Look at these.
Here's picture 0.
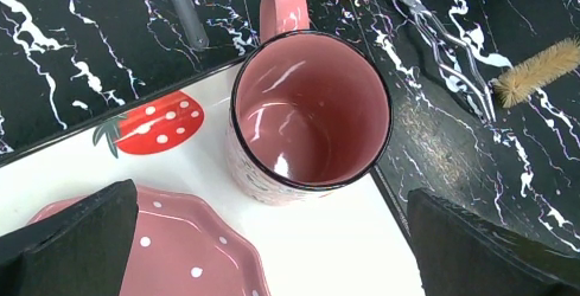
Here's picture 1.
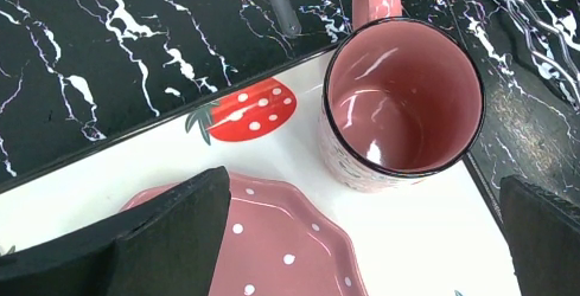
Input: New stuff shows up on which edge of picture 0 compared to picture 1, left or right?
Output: right
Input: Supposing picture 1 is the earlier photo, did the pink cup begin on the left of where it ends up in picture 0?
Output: no
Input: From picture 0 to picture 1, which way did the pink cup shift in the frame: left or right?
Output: right
